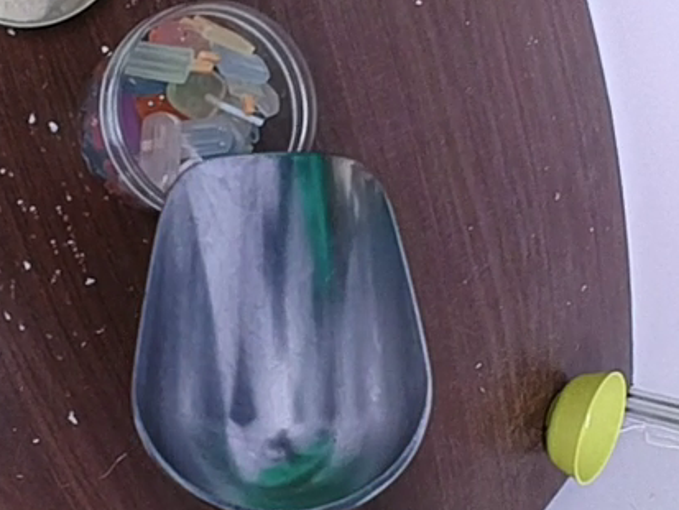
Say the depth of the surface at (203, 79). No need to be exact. 20 centimeters
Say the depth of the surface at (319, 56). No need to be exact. 29 centimeters
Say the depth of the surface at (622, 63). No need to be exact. 53 centimeters
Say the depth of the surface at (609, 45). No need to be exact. 53 centimeters
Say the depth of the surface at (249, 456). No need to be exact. 9 centimeters
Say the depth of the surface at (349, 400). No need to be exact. 10 centimeters
